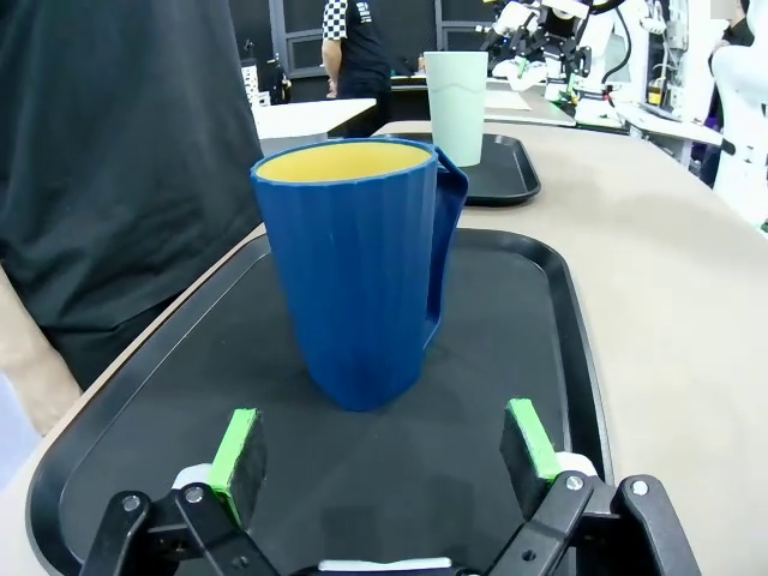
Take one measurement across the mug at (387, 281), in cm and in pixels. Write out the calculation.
Real span ≈ 12.8 cm
Opposite edges: (348, 140), (415, 380)
Apparent span = √((415 − 348)² + (380 − 140)²) = 249 px
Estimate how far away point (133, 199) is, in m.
0.347
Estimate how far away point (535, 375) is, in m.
0.224
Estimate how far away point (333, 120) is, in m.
1.105
